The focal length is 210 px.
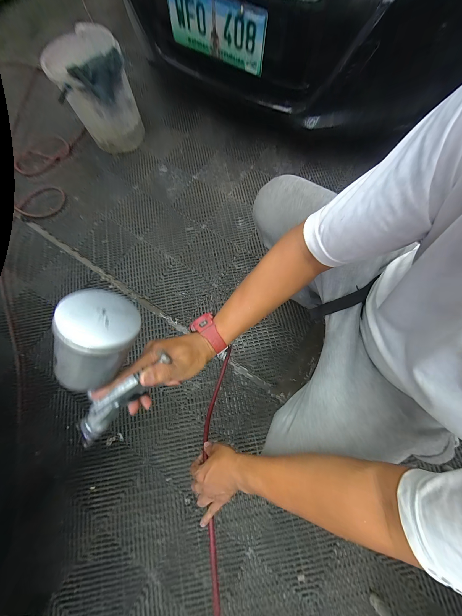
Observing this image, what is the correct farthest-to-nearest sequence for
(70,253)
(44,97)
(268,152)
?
(44,97) → (268,152) → (70,253)

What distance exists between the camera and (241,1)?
61.7 centimetres

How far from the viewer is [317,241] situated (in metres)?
0.289

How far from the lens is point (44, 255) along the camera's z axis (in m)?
0.905

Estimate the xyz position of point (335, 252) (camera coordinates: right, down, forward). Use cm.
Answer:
(13.9, -7.4, 28.0)

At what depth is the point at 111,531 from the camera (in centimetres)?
63.3

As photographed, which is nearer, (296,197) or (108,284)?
(296,197)

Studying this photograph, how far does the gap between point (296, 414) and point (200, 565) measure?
1.984ft

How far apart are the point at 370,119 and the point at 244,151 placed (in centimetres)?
51.9

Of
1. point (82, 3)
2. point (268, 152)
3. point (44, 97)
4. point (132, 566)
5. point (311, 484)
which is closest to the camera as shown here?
point (311, 484)

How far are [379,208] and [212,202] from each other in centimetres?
87.4

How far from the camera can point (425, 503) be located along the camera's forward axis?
21.7cm

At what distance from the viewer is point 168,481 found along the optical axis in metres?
0.668

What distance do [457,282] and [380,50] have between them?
0.855 metres

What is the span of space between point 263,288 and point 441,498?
30.0cm

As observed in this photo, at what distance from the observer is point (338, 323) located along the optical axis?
17.32 inches

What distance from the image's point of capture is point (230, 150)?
3.372 feet

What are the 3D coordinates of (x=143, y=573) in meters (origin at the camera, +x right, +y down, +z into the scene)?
(-0.255, 0.775, 0.612)

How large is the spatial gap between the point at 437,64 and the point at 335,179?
392mm

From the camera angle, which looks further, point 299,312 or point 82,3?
point 82,3

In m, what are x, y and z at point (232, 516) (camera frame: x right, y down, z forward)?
(0.004, 0.638, 0.642)

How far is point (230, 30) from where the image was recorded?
67.8 centimetres
